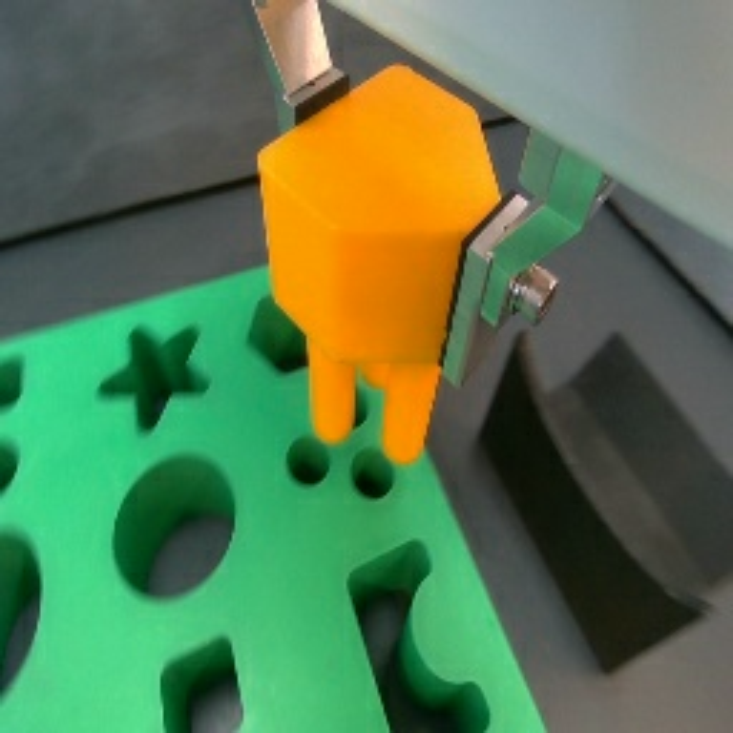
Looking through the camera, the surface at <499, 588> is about 24.5cm away.
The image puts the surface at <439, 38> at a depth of 7.8cm.
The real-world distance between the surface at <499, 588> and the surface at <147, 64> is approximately 39.0cm.
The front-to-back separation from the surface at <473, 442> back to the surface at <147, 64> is 7.1cm.
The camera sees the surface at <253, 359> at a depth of 24.6cm.
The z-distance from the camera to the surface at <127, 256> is 35.0cm.
